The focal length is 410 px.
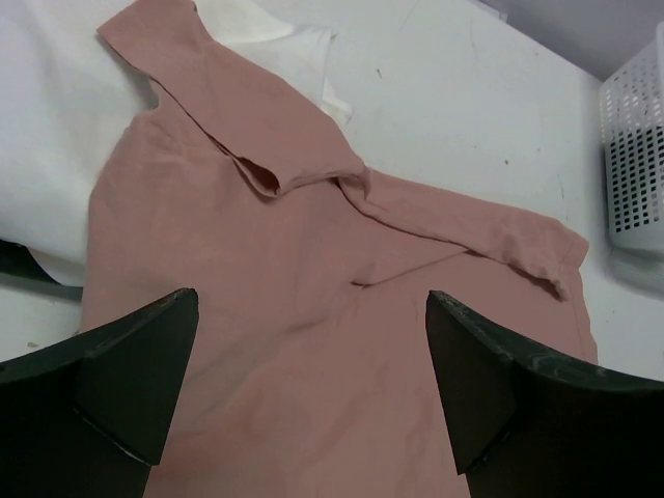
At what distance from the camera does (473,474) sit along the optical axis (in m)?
0.100

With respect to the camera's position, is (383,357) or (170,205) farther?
(383,357)

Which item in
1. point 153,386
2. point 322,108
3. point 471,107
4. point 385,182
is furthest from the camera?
point 471,107

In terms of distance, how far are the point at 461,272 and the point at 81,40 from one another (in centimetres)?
39.4

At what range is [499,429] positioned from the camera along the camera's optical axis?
85mm

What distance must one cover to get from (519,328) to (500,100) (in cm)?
29.8

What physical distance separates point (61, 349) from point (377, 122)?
0.399 meters

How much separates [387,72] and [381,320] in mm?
275

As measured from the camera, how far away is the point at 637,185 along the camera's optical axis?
552mm

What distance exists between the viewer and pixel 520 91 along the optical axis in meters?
0.559

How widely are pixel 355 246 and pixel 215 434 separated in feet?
0.666

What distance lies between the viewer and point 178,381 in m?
0.132

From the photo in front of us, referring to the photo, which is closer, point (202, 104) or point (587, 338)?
point (202, 104)

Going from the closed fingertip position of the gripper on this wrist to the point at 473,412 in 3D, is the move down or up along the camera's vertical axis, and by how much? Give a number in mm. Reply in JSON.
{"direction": "down", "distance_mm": 23}

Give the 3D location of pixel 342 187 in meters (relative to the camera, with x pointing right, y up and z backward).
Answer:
(0.018, 0.063, -0.389)

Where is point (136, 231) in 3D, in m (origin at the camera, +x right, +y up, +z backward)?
(-0.107, 0.012, -0.232)

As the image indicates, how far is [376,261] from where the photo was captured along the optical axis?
40.3 cm

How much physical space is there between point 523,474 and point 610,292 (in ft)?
2.032

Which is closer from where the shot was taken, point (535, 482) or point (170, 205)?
point (535, 482)

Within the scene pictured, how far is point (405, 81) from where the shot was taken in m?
0.465

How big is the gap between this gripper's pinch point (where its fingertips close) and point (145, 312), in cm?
5.7

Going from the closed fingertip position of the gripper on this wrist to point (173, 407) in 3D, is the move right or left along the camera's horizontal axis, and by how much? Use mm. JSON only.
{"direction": "left", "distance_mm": 43}

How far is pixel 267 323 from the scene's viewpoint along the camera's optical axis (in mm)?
273

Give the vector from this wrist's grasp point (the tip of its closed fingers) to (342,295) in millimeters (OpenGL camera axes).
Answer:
(23, -23, -233)

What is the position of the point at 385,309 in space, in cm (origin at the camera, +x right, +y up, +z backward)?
(6.0, -5.5, -39.9)

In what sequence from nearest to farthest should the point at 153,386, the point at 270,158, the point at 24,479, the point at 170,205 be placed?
1. the point at 24,479
2. the point at 153,386
3. the point at 170,205
4. the point at 270,158

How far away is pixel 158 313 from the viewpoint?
118 millimetres
